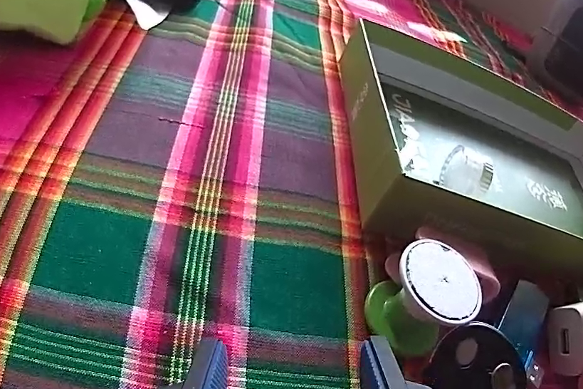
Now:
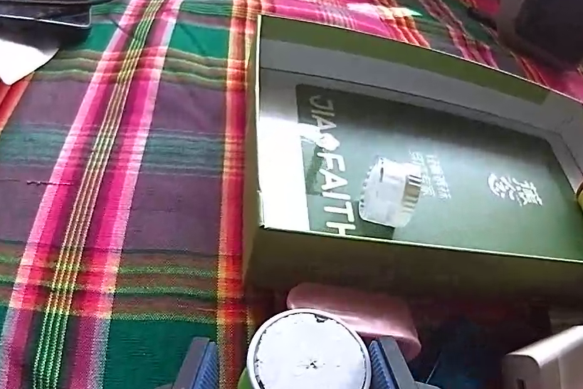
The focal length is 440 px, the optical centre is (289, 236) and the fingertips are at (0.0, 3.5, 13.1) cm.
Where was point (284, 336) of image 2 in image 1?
[424, 256]
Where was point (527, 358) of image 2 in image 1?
[571, 310]
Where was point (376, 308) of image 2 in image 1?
[472, 254]
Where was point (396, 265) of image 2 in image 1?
[482, 226]
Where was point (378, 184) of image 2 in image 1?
[463, 165]
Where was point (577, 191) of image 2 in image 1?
out of view
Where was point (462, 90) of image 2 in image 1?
[507, 109]
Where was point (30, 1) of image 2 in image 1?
out of view
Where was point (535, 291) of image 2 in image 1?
[569, 271]
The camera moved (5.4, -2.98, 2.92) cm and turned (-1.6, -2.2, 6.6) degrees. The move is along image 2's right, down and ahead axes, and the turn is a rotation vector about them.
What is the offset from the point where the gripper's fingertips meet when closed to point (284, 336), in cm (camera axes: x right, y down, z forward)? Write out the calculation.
Match in image 1: (424, 256)
Lens distortion: small
With the camera's turn undone = (424, 256) rotated by (1.6, 2.2, -6.6) degrees = (443, 227)
Parallax in x = 443 - 284 = 159 px
Pixels from centre = 443 - 289 = 154 px
Depth = (focal length · move right - pixels from centre · move ahead) / parallax = (440 · 5.4 - 154 · 2.92) / 159 = (2376 - 449.68) / 159 = 1926.32 / 159 = 12.1 cm
Right of the camera = (x - centre x) · depth / focal length = (284 - 289) · 12.1 / 440 = -0.1 cm
Down from the camera = (y - centre y) · depth / focal length = (336 - 236) · 12.1 / 440 = 2.8 cm
Offset = (right, down, depth) - fingertips = (-0.1, 2.8, 12.1) - (0.0, 3.5, 13.1) = (-0.1, -0.7, -1.0) cm
Between the fingers? yes
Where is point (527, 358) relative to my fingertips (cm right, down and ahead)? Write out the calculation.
Match in image 1: (571, 310)
Lens distortion: too large to triangulate
Depth by eye ≈ 13.7 cm
Right of the camera ≈ 8.5 cm
Down from the camera ≈ 4.4 cm
Offset = (right, down, depth) - fingertips = (8.5, 4.4, 13.7) - (0.0, 3.5, 13.1) = (8.5, 0.9, 0.6) cm
Between the fingers? no
